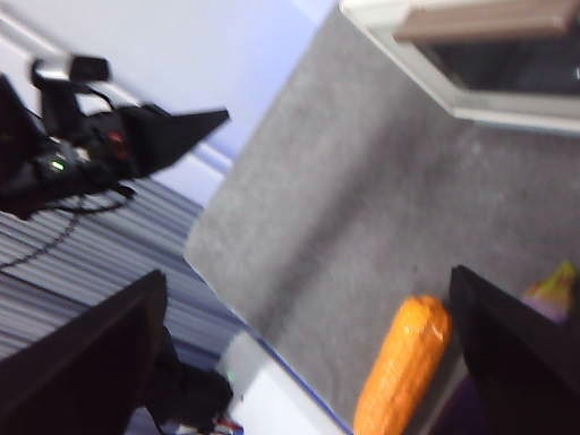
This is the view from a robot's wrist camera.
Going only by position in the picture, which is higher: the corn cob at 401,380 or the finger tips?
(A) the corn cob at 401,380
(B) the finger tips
(B) the finger tips
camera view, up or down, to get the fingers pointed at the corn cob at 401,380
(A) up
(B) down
(B) down
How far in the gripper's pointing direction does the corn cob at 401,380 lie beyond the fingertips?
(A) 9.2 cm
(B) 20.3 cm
(B) 20.3 cm
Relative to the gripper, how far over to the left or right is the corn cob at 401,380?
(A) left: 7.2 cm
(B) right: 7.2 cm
(B) right: 7.2 cm
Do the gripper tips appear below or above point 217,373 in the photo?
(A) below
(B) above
(B) above
